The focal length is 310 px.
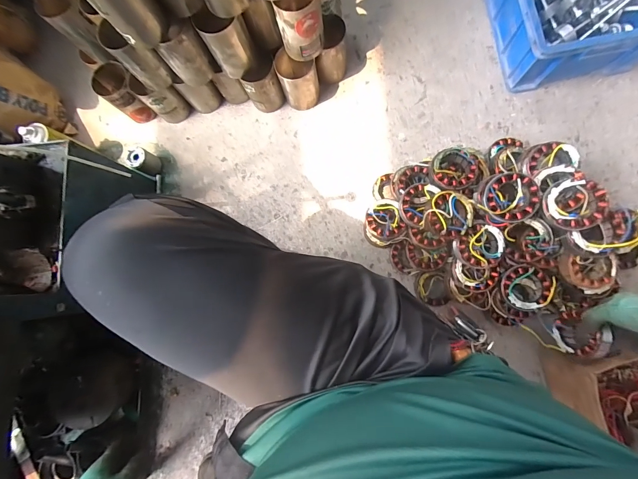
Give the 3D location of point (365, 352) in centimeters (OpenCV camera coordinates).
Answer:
(4.8, 11.6, 31.5)

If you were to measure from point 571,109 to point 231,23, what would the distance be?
0.80 m

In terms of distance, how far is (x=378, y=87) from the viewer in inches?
31.08

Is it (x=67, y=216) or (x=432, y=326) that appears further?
(x=67, y=216)

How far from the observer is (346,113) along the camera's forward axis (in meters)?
0.79

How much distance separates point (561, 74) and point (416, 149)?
37.5cm

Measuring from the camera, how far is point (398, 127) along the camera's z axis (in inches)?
30.57

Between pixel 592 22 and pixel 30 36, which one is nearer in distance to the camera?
pixel 592 22

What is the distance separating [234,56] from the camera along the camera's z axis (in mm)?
640

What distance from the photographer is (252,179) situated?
2.633 feet

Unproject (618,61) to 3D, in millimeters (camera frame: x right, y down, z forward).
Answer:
(691, -411, 706)

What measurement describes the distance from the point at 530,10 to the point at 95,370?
3.926ft

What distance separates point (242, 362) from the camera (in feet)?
0.99

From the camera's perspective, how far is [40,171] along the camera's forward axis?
1.860 feet

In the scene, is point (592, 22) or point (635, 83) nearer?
point (592, 22)

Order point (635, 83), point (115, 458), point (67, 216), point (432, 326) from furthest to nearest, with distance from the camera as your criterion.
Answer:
point (635, 83), point (67, 216), point (115, 458), point (432, 326)

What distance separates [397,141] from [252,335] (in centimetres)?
64.7

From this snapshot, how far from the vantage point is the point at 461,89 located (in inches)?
30.15

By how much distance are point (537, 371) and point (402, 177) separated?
52.1 cm

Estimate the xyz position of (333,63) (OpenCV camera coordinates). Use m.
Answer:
(0.034, -0.421, 0.734)

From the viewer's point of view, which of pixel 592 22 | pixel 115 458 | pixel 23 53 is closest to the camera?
pixel 115 458

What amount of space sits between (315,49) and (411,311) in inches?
23.26

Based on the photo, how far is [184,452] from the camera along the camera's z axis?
2.441ft
